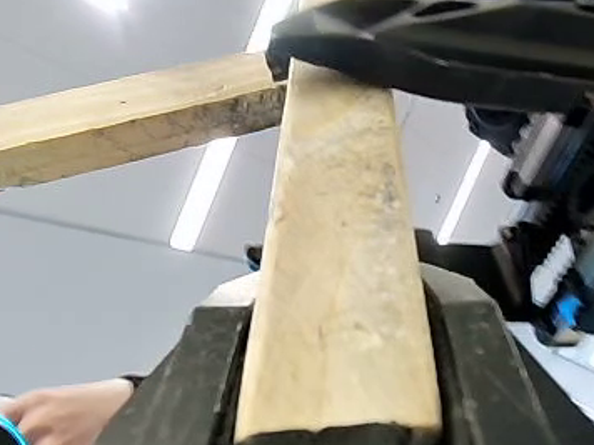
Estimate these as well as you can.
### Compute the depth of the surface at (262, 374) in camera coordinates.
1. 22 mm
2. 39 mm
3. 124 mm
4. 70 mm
4

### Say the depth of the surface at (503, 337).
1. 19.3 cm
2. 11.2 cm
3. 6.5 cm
3

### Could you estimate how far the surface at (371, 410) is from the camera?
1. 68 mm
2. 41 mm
1

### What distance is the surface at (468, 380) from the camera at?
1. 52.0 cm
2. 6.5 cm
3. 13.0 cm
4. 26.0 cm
2

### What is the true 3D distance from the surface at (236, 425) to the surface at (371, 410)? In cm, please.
2.0 cm

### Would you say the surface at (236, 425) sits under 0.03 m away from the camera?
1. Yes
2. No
2

